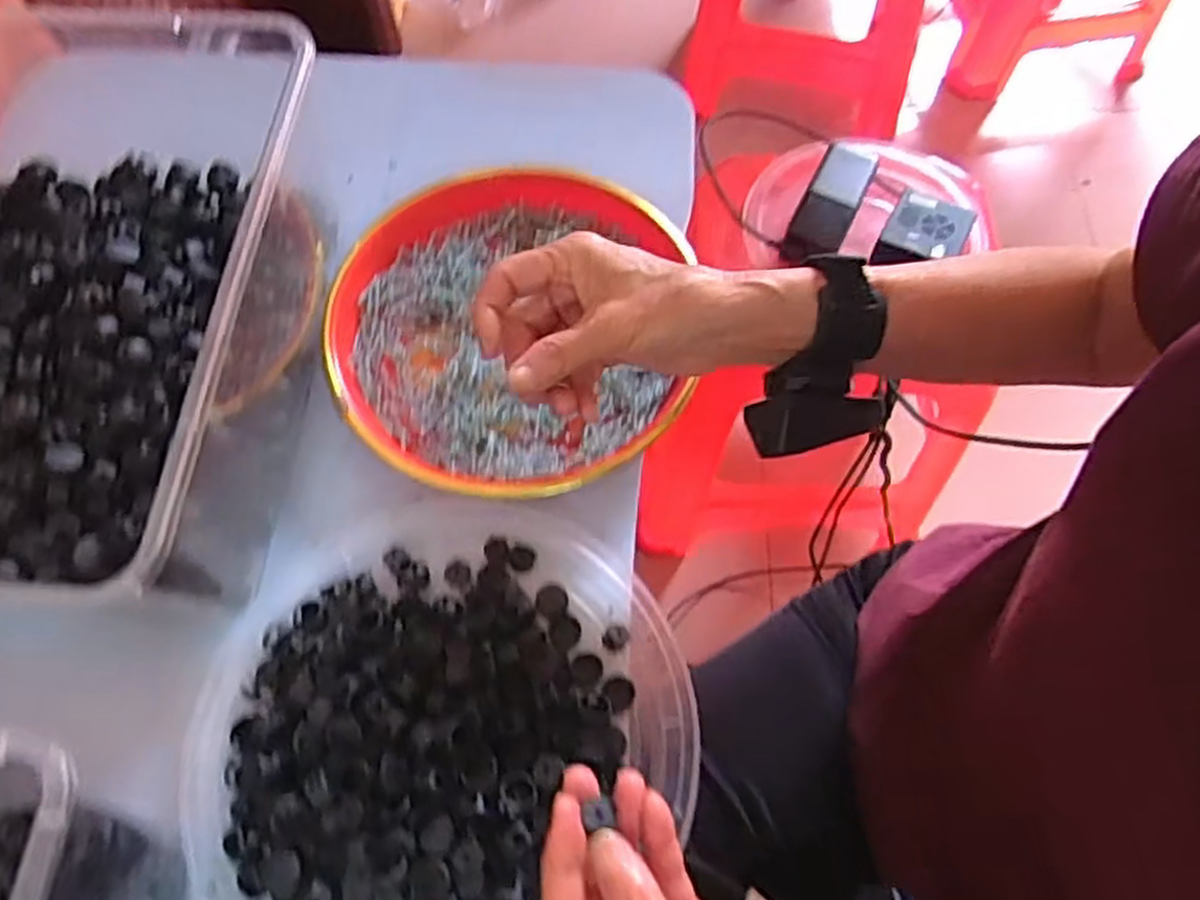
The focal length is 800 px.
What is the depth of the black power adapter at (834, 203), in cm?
79.3
